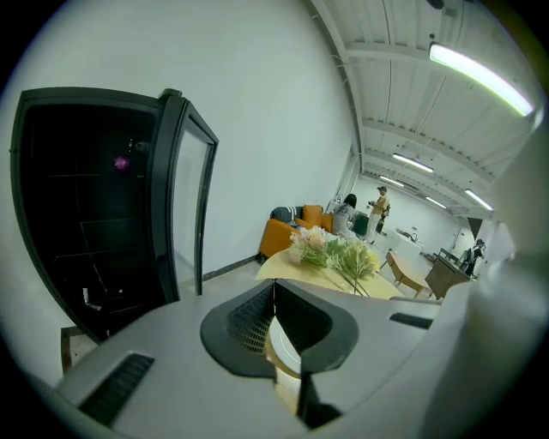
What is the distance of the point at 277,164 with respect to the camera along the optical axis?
1.008 m

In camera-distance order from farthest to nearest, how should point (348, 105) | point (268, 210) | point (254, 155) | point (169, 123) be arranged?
point (348, 105)
point (268, 210)
point (254, 155)
point (169, 123)

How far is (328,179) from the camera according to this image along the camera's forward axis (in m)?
2.206

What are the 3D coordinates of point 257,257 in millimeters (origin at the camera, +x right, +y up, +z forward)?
(-168, -438, 1349)

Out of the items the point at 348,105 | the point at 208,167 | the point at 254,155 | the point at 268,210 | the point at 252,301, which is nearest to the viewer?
the point at 252,301

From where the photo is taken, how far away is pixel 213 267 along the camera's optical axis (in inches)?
36.26

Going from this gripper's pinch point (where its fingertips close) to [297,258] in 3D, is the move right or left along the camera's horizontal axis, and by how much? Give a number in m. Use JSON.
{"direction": "right", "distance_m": 0.059}

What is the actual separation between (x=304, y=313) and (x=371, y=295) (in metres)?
0.407

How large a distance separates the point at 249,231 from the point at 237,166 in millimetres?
548

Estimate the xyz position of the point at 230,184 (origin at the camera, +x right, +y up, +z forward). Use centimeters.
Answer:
(-26.3, 19.7, 75.8)

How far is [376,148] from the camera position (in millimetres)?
3228

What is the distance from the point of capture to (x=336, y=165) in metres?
2.254

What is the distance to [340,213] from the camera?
1799mm

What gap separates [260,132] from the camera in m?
0.750

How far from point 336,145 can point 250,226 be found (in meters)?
1.977

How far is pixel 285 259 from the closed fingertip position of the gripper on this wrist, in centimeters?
27.6

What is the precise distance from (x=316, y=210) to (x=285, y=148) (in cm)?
101.0

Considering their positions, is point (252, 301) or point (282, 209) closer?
point (252, 301)

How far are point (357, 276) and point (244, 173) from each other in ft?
2.623

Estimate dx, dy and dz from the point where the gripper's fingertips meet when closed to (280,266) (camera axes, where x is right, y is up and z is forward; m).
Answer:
(0.010, -0.080, 0.226)

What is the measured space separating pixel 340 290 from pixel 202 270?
0.913 meters

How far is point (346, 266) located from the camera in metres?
0.398

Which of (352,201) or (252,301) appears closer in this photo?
(252,301)

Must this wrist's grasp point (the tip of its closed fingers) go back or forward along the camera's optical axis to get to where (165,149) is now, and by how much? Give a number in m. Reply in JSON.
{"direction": "forward", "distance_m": 0.067}

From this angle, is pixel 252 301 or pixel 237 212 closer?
pixel 252 301

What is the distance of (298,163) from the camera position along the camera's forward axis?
1.236 metres

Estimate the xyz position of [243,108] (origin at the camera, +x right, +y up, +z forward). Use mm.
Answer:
(-167, 603, 585)
